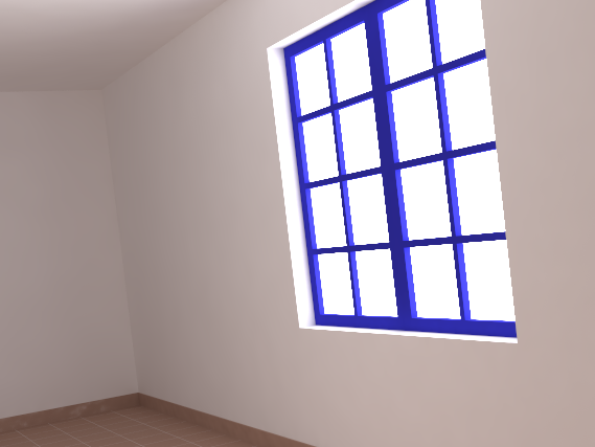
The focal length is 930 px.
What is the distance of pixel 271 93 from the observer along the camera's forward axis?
15.7ft

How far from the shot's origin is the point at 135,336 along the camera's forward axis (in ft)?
24.0

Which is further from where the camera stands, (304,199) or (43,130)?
(43,130)

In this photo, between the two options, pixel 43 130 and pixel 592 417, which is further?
pixel 43 130

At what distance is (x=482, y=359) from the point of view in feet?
11.2

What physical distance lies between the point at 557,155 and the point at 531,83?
265 millimetres

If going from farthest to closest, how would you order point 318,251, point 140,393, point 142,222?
1. point 140,393
2. point 142,222
3. point 318,251

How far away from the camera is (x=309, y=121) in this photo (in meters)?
4.85

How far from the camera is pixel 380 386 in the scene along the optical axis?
4.08m

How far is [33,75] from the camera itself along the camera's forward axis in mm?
6643

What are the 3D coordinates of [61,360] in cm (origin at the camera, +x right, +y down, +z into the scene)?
(-179, 105, 716)

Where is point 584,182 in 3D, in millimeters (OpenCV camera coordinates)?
(897, -128, 2860)

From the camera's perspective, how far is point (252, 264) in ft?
17.0

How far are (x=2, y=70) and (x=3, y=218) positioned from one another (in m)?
1.21

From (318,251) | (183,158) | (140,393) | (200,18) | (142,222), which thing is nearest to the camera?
(318,251)

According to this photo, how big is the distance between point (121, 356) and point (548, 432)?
4.82 m

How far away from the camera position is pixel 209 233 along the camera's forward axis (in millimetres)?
5721

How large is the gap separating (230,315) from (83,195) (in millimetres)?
2303

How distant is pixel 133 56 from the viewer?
632 centimetres

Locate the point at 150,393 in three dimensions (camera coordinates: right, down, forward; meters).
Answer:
(-1.12, 1.30, 7.14)

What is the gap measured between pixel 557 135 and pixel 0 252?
5.11m

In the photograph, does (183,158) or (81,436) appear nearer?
(183,158)

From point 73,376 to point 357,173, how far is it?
3.80 meters
